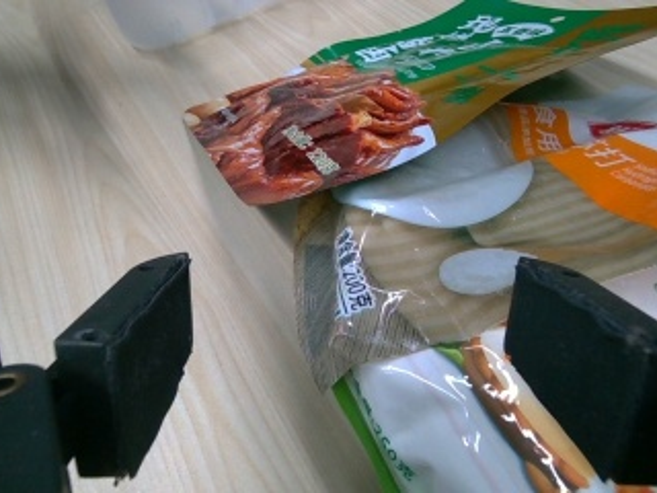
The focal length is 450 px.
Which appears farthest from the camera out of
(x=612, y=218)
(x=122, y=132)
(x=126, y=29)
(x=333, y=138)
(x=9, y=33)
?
(x=9, y=33)

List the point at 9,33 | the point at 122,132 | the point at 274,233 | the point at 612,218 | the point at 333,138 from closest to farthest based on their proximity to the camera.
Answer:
the point at 612,218
the point at 333,138
the point at 274,233
the point at 122,132
the point at 9,33

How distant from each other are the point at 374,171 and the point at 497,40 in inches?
6.15

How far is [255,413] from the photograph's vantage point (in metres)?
0.164

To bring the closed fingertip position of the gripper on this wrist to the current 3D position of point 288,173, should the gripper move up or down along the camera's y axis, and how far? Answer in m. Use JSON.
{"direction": "up", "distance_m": 0.036}

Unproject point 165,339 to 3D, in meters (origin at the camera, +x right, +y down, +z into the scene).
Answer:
(-0.030, 0.017, 0.080)

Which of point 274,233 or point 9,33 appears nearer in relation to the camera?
point 274,233

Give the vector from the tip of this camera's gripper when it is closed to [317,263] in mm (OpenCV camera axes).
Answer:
(-7, 0, 44)

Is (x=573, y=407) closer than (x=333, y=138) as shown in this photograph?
Yes

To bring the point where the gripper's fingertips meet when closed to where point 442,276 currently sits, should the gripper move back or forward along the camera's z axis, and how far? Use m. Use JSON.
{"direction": "forward", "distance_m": 0.029}

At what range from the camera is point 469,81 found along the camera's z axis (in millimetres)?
207

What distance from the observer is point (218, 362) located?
0.177 meters

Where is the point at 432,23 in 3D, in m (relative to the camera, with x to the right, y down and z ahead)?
(0.071, -0.153, 0.310)

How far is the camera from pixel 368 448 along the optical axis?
132 mm

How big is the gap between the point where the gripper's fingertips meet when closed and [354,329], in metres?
0.028

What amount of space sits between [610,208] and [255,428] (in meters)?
0.144

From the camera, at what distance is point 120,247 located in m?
0.213

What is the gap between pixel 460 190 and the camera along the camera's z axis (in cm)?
16.7

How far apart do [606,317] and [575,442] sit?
23 millimetres

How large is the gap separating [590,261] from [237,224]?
5.83 inches

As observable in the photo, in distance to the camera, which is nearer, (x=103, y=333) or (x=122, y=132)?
(x=103, y=333)

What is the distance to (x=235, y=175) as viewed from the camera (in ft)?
0.624

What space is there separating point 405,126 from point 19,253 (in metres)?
0.195

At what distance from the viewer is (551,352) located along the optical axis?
84mm

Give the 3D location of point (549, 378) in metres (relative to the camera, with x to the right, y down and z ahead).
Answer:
(0.041, 0.025, 0.085)

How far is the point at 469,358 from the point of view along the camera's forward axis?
122 millimetres

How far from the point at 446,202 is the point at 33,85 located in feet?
0.987
